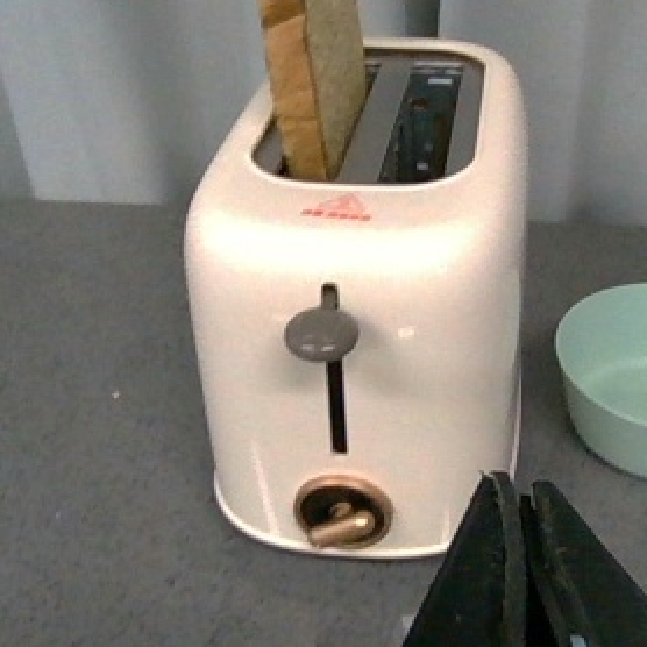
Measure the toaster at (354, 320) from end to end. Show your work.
Physical span ≈ 16.8 cm
Endpoints: (354, 133), (354, 555)
Span in pixels = 555 - 133 = 422 px
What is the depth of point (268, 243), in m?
0.31
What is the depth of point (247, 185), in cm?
33.2
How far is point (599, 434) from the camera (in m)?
0.43
